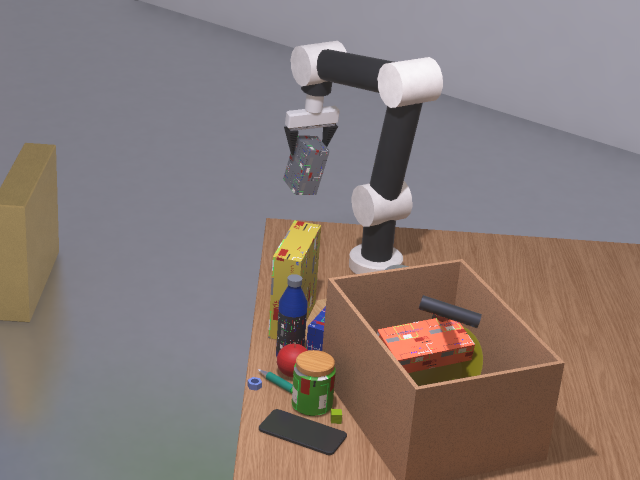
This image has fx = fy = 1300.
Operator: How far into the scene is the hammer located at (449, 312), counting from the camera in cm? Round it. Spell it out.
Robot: two hundred thirty-two centimetres
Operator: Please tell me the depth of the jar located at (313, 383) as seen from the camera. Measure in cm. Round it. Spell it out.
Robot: two hundred fifty centimetres
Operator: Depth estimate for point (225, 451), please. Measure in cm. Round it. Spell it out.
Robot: three hundred fifty-eight centimetres
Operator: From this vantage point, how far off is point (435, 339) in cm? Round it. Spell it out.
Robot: two hundred forty-seven centimetres
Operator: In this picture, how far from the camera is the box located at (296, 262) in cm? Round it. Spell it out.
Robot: two hundred sixty-eight centimetres
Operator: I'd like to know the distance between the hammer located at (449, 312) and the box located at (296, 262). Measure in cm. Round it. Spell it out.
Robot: forty-six centimetres
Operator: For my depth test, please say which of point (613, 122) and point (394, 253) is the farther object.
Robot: point (613, 122)
